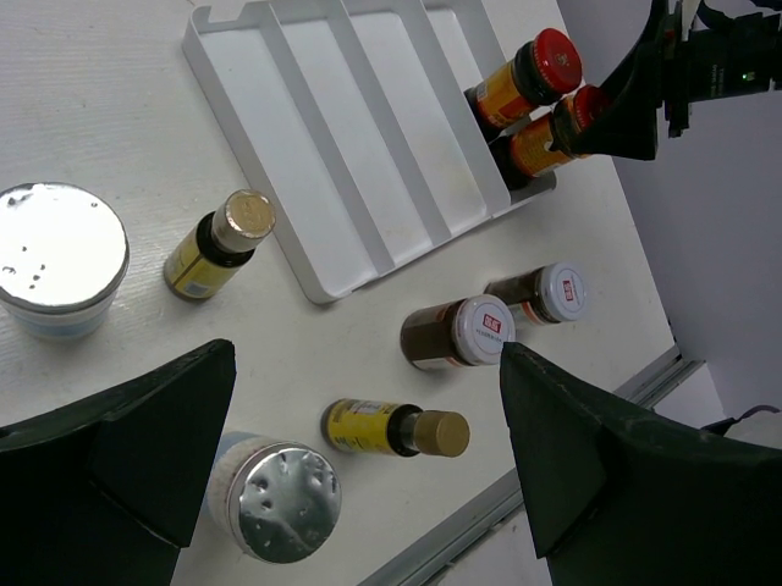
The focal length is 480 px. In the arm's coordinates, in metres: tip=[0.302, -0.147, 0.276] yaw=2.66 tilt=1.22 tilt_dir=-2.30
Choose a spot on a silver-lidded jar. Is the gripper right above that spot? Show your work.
Silver-lidded jar: at (273, 488)
Where the gripper would land: (187, 395)
Offset right in the image: about 0.017 m
Offset up in the image: about -0.053 m
Image right, in the arm's axes = (cos(yaw), sin(yaw)) = (cos(2.66), sin(2.66)) = (-0.886, 0.463)
Image up, in the arm's axes = (-sin(yaw), cos(yaw)) = (-0.463, -0.886)
Move = offset right * image right + offset up * image up = 0.017 * (-0.886, 0.463) + (-0.053) * (-0.463, -0.886) = (0.009, 0.055) m
Goal = tip + move = (0.302, -0.147) + (0.009, 0.055) = (0.311, -0.092) m
Distance to move = sqrt(0.009^2 + 0.055^2) = 0.056 m
Lined up (within 0.02 m)? 0.056 >= 0.02, so no
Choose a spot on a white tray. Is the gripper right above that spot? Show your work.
White tray: at (335, 97)
Where the gripper would land: (187, 395)
Offset right in the image: about 0.107 m
Offset up in the image: about 0.296 m
Image right, in the arm's axes = (cos(yaw), sin(yaw)) = (cos(2.66), sin(2.66)) = (-0.886, 0.463)
Image up, in the arm's axes = (-sin(yaw), cos(yaw)) = (-0.463, -0.886)
Move = offset right * image right + offset up * image up = 0.107 * (-0.886, 0.463) + 0.296 * (-0.463, -0.886) = (-0.232, -0.213) m
Goal = tip + move = (0.302, -0.147) + (-0.232, -0.213) = (0.070, -0.360) m
Distance to move = sqrt((-0.232)^2 + (-0.213)^2) = 0.315 m
Lined up (within 0.02 m)? 0.315 >= 0.02, so no
